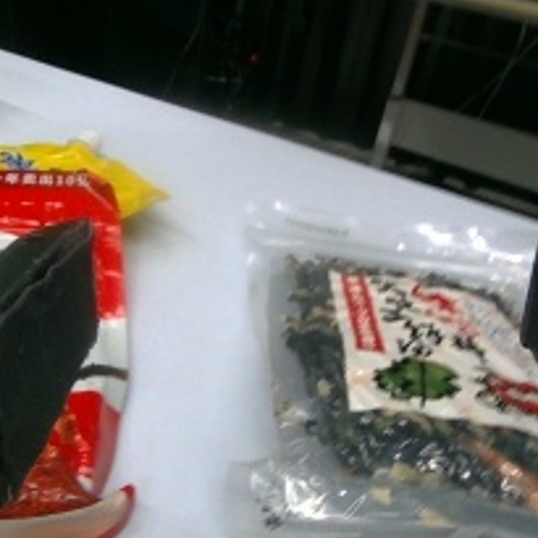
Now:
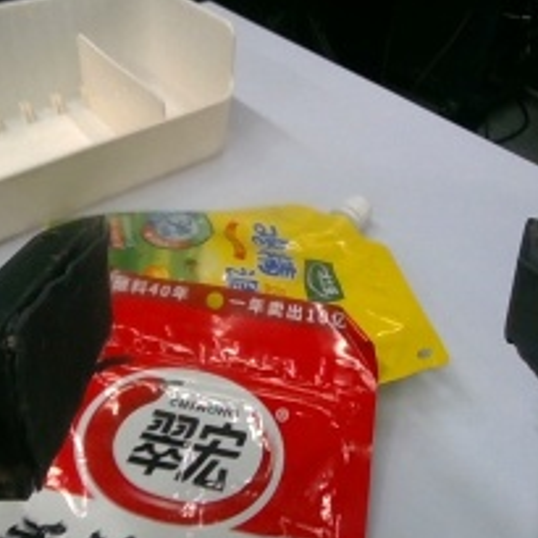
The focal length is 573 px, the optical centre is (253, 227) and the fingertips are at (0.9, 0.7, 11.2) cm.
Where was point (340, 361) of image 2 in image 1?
[91, 209]
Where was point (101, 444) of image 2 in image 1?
out of view
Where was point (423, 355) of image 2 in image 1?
[151, 193]
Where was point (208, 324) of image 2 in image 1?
out of view
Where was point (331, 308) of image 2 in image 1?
[78, 171]
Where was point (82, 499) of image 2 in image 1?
out of view
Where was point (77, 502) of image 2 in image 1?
out of view
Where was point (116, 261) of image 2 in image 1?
out of view
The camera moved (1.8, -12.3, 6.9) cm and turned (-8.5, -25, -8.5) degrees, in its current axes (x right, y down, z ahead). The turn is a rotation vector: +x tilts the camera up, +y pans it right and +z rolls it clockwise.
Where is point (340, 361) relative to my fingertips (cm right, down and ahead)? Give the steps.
Match in image 1: (91, 209)
Lens distortion: small
Corrected for the turn = (91, 209) rotated by (8.5, 25, 8.5) degrees = (356, 118)
Disparity in y = 118 - 361 = -243 px
Pixels from centre = 118 - 227 = -109 px
Depth = (focal length * move down - pixels from centre * move ahead) / disparity = (573 * (-12.3) - (-109) * 6.9) / (-243) = (-7047.9 - (-752.1)) / (-243) = -6295.8 / (-243) = 25.9 cm
Right of the camera = (x - centre x) * depth / focal length = (340 - 253) * 25.9 / 573 = 3.9 cm
Down from the camera = (y - centre y) * depth / focal length = (361 - 227) * 25.9 / 573 = 6.1 cm
Offset = (right, down, depth) - fingertips = (3.9, 6.1, 25.9) - (0.9, 0.7, 11.2) = (3.0, 5.4, 14.7) cm
Between the fingers? no
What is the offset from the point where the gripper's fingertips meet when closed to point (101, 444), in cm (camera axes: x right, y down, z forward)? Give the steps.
Match in image 1: out of view, so can't triangulate
Estimated depth ≈ 23.6 cm
Right of the camera = (x - centre x) * depth / focal length = (101 - 253) * 23.6 / 573 = -6.3 cm
Down from the camera = (y - centre y) * depth / focal length = (444 - 227) * 23.6 / 573 = 8.9 cm
Offset = (right, down, depth) - fingertips = (-6.3, 8.9, 23.6) - (0.9, 0.7, 11.2) = (-7.2, 8.2, 12.4) cm
Between the fingers? no
